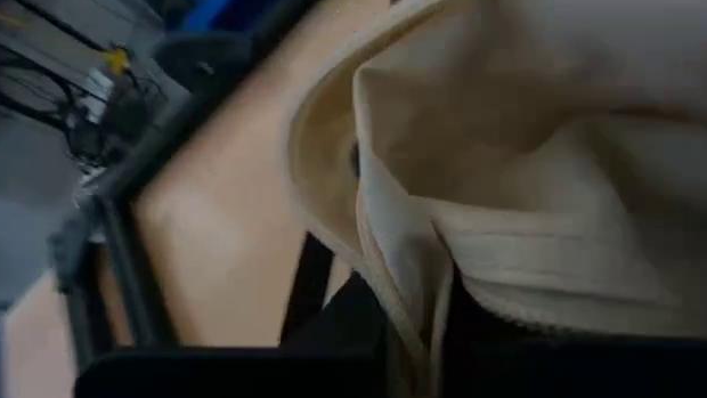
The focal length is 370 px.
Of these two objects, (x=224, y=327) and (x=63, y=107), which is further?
(x=63, y=107)

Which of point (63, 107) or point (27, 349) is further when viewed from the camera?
point (63, 107)

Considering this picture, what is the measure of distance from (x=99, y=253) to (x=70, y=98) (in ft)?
8.030

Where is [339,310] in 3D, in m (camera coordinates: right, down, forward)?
(-0.003, 0.020, 0.067)

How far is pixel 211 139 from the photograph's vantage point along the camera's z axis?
31.4 centimetres

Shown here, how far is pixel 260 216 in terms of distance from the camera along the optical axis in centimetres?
26.3

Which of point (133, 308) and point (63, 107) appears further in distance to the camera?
point (63, 107)

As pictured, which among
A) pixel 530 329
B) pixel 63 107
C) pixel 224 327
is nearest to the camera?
pixel 530 329

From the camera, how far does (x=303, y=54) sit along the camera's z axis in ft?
0.967

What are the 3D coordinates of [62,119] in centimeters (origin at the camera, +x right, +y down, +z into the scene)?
(-173.6, -47.5, 219.6)

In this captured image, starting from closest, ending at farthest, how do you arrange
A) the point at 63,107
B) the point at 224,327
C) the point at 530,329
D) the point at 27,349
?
1. the point at 530,329
2. the point at 224,327
3. the point at 27,349
4. the point at 63,107

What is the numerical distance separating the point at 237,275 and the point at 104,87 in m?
2.391

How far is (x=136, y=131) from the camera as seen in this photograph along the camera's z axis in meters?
2.194

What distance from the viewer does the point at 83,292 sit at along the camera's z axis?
31.0 cm

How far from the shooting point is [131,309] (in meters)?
0.276

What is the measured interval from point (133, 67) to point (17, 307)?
2.402m

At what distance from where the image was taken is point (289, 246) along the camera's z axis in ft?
0.798

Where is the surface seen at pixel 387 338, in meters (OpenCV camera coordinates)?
(0.006, 0.024, 0.063)

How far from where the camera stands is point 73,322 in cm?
30.0

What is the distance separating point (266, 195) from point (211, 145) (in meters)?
0.085

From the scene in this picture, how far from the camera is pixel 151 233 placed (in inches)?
12.31

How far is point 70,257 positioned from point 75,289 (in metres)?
0.032

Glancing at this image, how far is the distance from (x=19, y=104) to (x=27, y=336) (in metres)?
2.568
